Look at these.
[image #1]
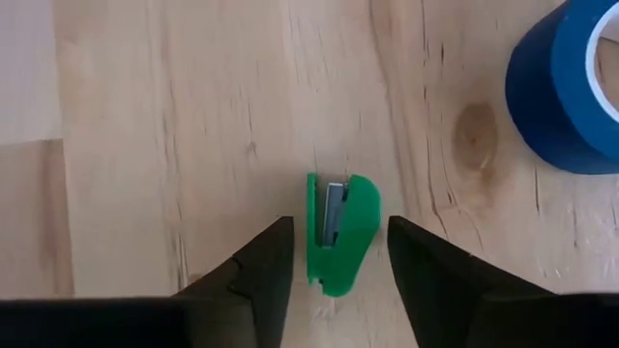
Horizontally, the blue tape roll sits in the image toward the right.
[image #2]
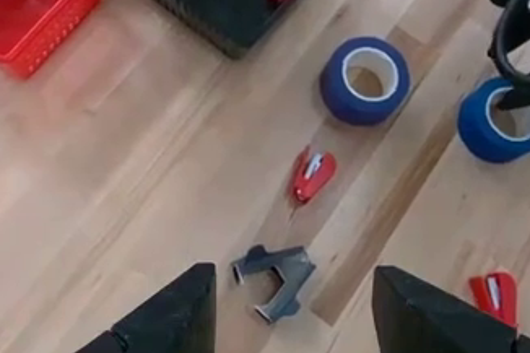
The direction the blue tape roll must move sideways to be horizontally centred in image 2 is left.
